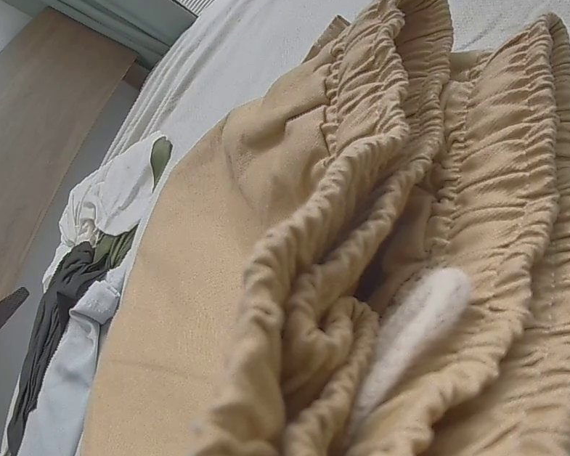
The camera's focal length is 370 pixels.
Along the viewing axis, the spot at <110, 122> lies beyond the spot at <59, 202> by twenty-two centimetres.
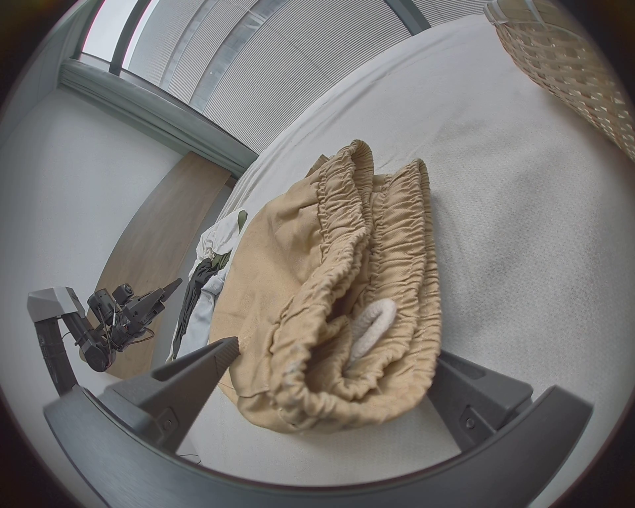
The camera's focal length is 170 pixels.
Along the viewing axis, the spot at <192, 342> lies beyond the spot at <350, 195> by twenty-four centimetres.
